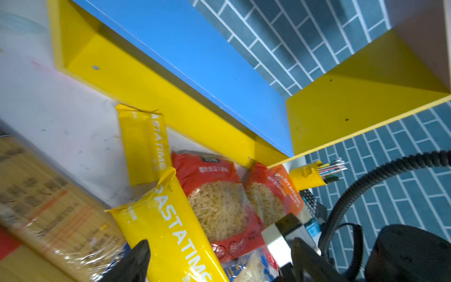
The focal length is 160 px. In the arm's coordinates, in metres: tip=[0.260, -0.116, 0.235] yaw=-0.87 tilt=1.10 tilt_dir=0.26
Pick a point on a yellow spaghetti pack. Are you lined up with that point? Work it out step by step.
Yellow spaghetti pack: pixel (158, 218)
Going straight down, the gripper lands at: (128, 243)
Error right in the image ~ 0.008 m
Error up in the image ~ 0.025 m
Image right, in the arm's axes = (cos(yaw), sin(yaw)) = (cos(-0.87), sin(-0.87)) = (0.645, -0.764)
Image up, in the arm's axes = (-sin(yaw), cos(yaw)) = (0.764, 0.645)
Move = error right * image right + error up * image up = 0.008 * (0.645, -0.764) + 0.025 * (0.764, 0.645) = (0.024, 0.010) m
New position = tip + move = (0.260, -0.116) + (0.024, 0.010) = (0.284, -0.106) m
Length of the move = sqrt(0.024**2 + 0.010**2) = 0.026 m
Lined up (within 0.02 m)? 0.026 >= 0.02, so no
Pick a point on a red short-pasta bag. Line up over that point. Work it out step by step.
Red short-pasta bag: pixel (207, 176)
Going straight down, the gripper lands at: (128, 243)
Error right in the image ~ 0.113 m
Error up in the image ~ 0.110 m
Image right, in the arm's axes = (cos(yaw), sin(yaw)) = (cos(-0.87), sin(-0.87)) = (0.645, -0.764)
Image up, in the arm's axes = (-sin(yaw), cos(yaw)) = (0.764, 0.645)
Move = error right * image right + error up * image up = 0.113 * (0.645, -0.764) + 0.110 * (0.764, 0.645) = (0.157, -0.015) m
New position = tip + move = (0.260, -0.116) + (0.157, -0.015) = (0.417, -0.131) m
Length of the move = sqrt(0.157**2 + (-0.015)**2) = 0.158 m
Lined up before the move (within 0.02 m)? 0.158 >= 0.02, so no
